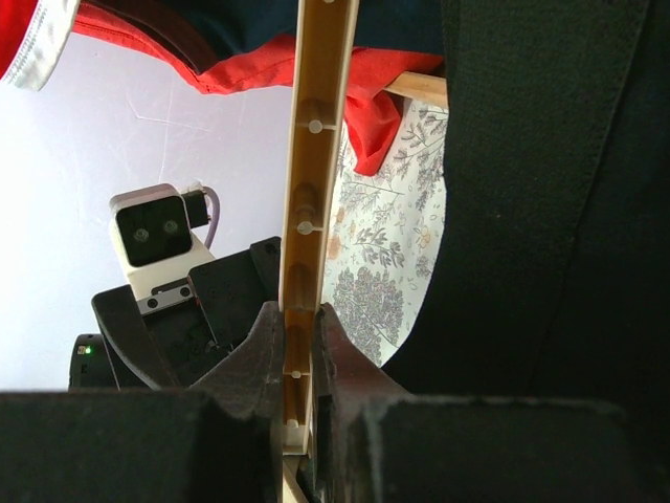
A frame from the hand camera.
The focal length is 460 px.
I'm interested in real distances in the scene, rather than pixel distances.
Can you measure the spot at 21,299 to the spot at 231,333? Answer: ~55.6 centimeters
Can you measure the spot at 202,151 to the spot at 18,128? Answer: ~24.0 centimeters
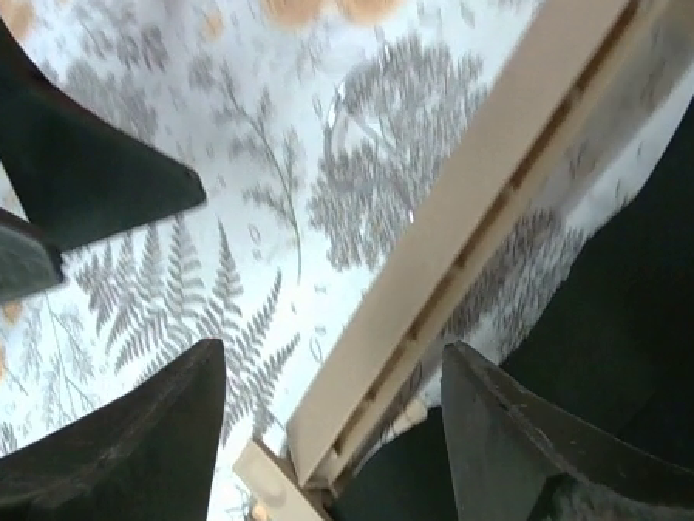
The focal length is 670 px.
Can you measure the spot at 469,108 to the spot at 252,446? Answer: ~13.9 centimeters
Can you measure the spot at 135,421 to the spot at 237,412? Answer: ~18.8 centimeters
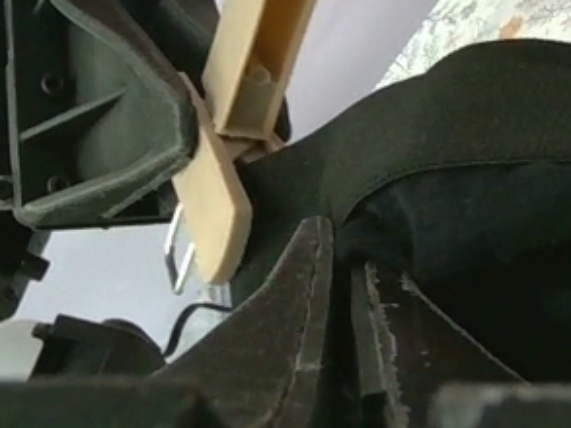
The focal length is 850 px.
Can you measure the spot at 180,306 to the spot at 36,166? Answer: ~62.0 centimeters
Can you measure the spot at 361,337 to the spot at 495,28? Answer: ~51.2 centimeters
